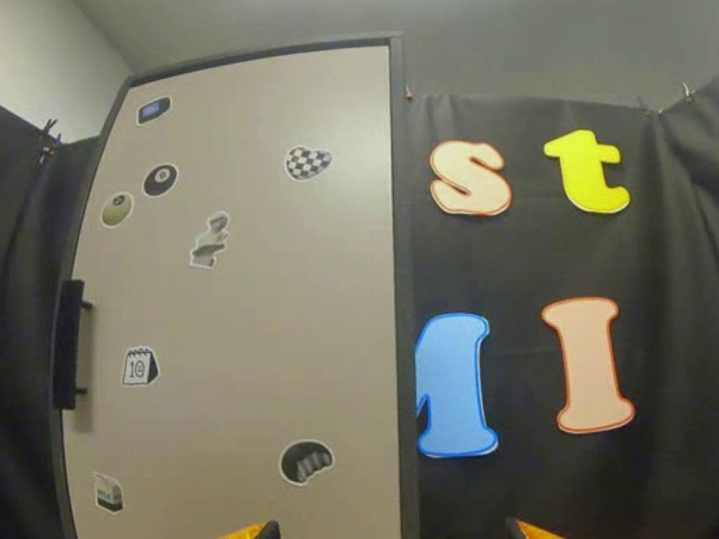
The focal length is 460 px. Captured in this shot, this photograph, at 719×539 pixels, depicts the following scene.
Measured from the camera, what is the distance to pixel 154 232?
44.9 cm

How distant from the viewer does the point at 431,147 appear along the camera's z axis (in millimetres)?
1078

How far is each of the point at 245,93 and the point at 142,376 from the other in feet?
1.25

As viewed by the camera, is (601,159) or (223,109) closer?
(223,109)

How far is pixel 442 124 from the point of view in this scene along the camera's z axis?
3.617 feet

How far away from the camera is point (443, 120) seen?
3.636 feet

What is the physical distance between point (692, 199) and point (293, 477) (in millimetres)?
972

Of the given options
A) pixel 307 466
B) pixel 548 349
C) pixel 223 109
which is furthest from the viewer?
pixel 548 349

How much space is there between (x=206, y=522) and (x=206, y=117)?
1.636ft

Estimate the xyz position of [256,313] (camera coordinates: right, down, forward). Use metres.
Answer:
(-0.093, 0.043, 0.399)

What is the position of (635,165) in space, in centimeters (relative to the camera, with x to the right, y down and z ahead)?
(67.5, -32.7, 95.6)

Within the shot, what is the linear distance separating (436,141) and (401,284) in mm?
811

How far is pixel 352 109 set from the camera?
18.38 inches

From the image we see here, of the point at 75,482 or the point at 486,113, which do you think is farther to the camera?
the point at 486,113

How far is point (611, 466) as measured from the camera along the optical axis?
73.6 cm

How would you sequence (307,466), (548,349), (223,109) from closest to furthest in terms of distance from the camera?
(307,466), (223,109), (548,349)

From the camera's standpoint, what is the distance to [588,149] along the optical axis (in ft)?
3.25

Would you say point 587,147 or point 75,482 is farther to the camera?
point 587,147

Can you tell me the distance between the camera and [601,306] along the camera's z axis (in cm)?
85.3

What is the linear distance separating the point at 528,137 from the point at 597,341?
595 mm

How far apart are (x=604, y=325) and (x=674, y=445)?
32.1cm

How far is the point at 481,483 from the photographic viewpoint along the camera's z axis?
79.7cm

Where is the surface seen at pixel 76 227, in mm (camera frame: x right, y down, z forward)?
(-344, -73, 472)
